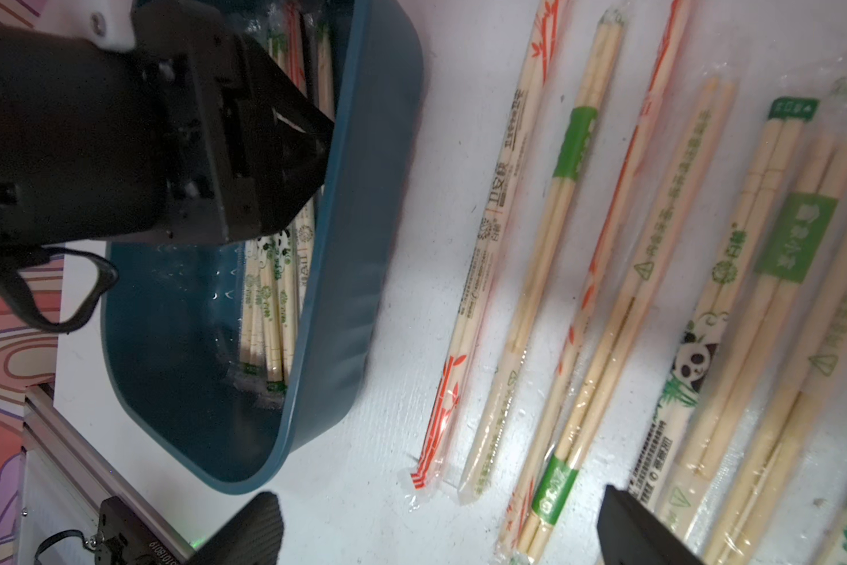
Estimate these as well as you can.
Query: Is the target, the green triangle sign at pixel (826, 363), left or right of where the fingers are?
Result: Right
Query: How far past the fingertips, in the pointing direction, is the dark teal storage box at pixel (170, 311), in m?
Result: 0.168 meters
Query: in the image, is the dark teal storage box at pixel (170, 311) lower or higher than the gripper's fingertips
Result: Higher
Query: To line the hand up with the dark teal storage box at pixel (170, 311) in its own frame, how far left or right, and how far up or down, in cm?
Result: Left by 19.1 centimeters / down by 4.1 centimeters
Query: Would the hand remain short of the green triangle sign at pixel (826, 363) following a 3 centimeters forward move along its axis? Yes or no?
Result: Yes
